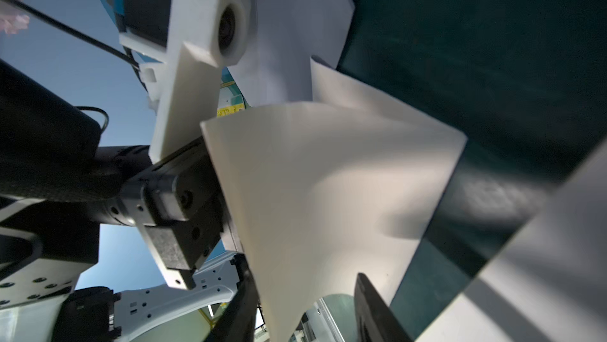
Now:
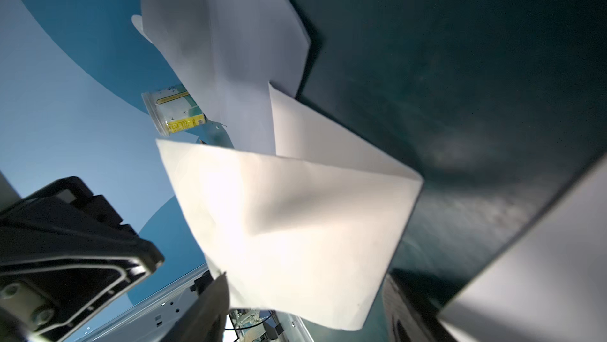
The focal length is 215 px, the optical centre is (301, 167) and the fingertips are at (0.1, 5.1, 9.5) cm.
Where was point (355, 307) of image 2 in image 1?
[384, 277]
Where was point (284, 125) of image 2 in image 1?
[324, 98]
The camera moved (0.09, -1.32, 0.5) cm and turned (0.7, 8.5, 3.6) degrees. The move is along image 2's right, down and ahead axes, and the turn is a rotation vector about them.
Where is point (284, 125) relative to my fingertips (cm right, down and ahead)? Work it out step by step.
Match in image 1: (324, 98)
Lens distortion: small, but non-square pixels can throw off triangulation
Estimated depth: about 12.5 cm
Right of the camera = (x - centre x) * depth / focal length = (284 - 301) * 12.5 / 215 = -1.0 cm
Down from the camera = (y - centre y) * depth / focal length = (125 - 167) * 12.5 / 215 = -2.4 cm
From the fingertips = (right, down, depth) - fingertips = (-1.0, -2.4, 12.5) - (0.1, 5.1, 9.5) = (-1.1, -7.5, 3.0) cm
If I closed now, would that point be between the fingertips? no
